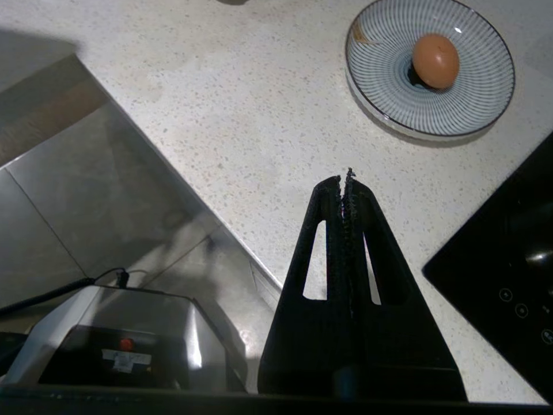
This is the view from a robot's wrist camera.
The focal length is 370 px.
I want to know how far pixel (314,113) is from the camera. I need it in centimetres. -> Roughly 37.3 cm.
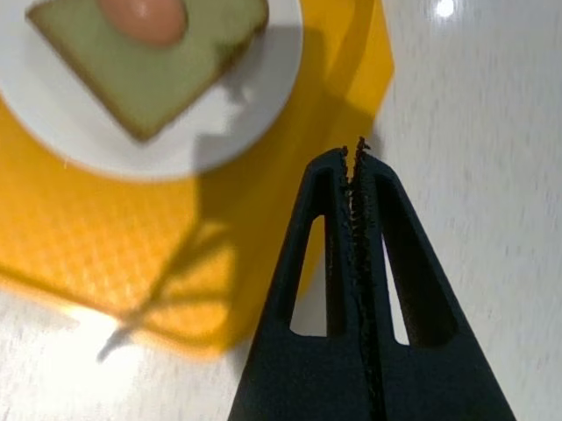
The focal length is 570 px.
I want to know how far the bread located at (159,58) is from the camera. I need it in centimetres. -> Roughly 36.0 cm.
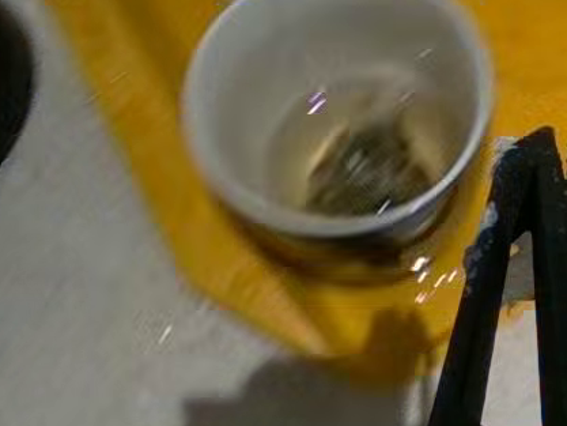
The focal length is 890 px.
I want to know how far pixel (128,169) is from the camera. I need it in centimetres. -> Roughly 41.2 cm.
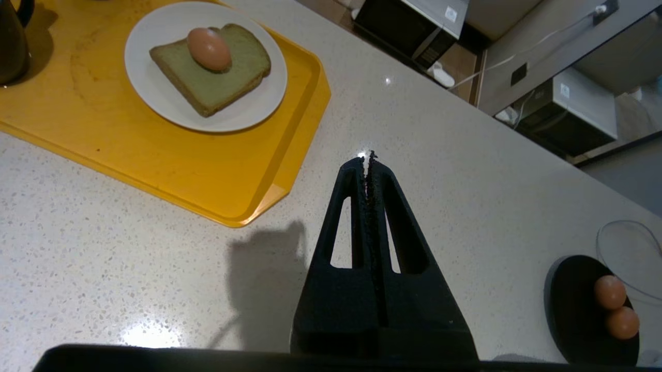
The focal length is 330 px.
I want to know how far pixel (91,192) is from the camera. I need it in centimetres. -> Roughly 36.4 cm.
